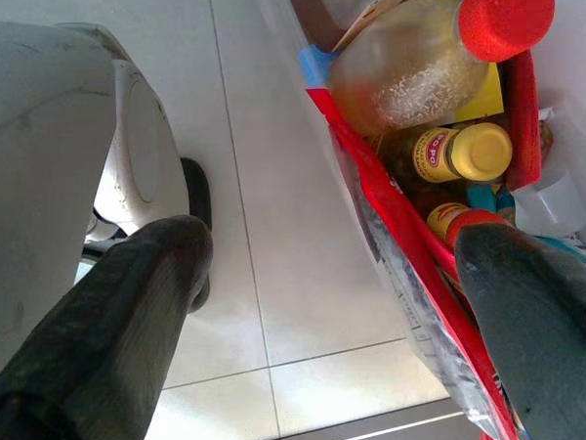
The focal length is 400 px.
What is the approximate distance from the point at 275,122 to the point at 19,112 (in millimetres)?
465

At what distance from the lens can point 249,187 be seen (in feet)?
1.876

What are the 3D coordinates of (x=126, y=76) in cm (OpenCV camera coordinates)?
(-8.8, -7.5, 20.6)

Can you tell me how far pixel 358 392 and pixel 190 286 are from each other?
606 mm

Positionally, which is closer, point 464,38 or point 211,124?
point 464,38

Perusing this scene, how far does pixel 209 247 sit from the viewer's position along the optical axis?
10.1 centimetres

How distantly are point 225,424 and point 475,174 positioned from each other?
0.551 meters

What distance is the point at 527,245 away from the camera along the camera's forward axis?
7.9 centimetres

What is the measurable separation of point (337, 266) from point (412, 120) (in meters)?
0.382

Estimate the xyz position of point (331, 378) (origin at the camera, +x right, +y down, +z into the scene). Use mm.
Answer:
(60, 246, 616)

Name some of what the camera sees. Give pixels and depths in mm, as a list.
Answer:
- red-capped jar (418, 65): 207 mm
- yellow-capped bottle (462, 154): 214 mm

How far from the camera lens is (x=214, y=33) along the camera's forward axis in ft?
1.775

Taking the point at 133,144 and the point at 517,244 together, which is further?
the point at 133,144

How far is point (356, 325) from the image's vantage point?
0.613 meters

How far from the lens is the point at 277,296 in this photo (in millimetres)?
595

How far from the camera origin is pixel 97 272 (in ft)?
0.220

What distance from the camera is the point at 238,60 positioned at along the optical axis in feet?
1.800

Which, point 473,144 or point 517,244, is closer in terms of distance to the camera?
point 517,244
